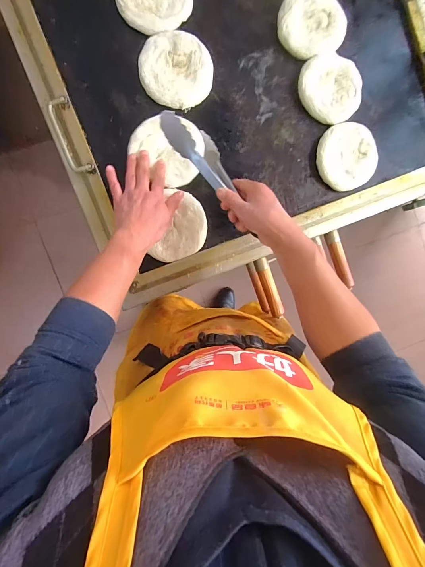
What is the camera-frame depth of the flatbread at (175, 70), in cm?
56.8
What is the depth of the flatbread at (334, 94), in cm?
61.0
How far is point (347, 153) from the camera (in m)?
0.606
